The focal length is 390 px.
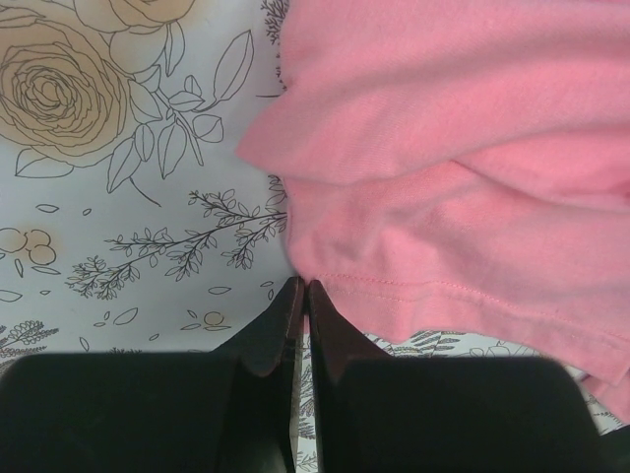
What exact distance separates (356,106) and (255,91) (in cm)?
3.3

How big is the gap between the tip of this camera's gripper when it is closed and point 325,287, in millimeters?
9

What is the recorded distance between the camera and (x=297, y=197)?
125 millimetres

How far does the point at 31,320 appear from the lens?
0.137m

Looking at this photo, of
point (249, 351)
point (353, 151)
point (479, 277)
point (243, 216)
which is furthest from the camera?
point (479, 277)

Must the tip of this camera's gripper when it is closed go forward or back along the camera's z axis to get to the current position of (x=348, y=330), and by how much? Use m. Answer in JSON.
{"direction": "back", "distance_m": 0.057}

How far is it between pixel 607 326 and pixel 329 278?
0.143 m

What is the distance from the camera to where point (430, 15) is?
0.273ft

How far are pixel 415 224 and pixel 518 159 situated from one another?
0.039 m

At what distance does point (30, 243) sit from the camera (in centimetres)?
12.3

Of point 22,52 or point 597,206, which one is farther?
point 597,206

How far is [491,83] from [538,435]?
0.097 m

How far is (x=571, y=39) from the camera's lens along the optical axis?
0.304 ft

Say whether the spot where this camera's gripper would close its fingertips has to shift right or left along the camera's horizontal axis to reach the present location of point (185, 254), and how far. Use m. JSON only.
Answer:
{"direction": "left", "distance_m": 0.041}

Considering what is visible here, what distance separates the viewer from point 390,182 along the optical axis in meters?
0.126

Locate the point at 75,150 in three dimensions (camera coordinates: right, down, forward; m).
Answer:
(-0.067, -0.026, 0.111)

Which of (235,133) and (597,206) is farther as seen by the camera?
(597,206)

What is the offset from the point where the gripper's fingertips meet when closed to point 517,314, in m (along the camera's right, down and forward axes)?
(0.097, 0.016, 0.025)

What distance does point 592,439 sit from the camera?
0.030 metres

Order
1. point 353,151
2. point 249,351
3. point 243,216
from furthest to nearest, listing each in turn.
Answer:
point 243,216, point 353,151, point 249,351

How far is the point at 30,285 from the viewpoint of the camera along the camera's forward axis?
0.426 ft

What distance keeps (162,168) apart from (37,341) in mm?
85

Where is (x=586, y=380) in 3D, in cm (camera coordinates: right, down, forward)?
(16.2, 8.1, 22.1)

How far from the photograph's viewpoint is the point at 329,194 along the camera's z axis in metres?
0.128

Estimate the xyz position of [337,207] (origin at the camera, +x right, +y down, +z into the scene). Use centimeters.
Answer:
(1.0, -1.1, 13.3)

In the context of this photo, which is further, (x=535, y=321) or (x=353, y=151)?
(x=535, y=321)

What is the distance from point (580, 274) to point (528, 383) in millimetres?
157
